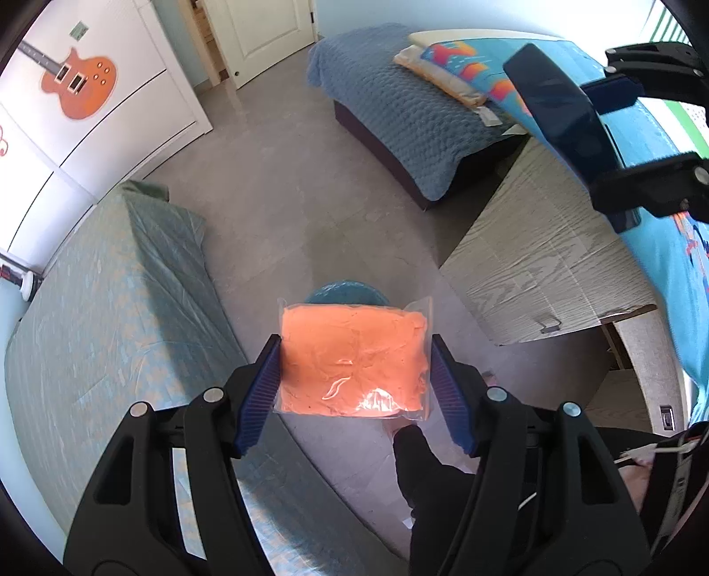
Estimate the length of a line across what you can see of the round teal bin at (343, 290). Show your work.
Real span: about 16.8 cm
Edge pixels: (313, 291), (381, 293)
Span in pixels = sqrt((381 - 313)^2 + (293 - 291)^2) = 68 px
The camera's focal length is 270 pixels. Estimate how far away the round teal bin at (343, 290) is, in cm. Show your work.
Depth = focal length * real span / span in pixels = 270 * 16.8 / 68 = 66.7 cm
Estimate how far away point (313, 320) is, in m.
0.111
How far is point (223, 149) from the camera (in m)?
1.176
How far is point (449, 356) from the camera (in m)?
0.097
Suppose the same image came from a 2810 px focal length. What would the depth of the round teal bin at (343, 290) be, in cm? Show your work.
Depth = focal length * real span / span in pixels = 2810 * 16.8 / 68 = 694.2 cm
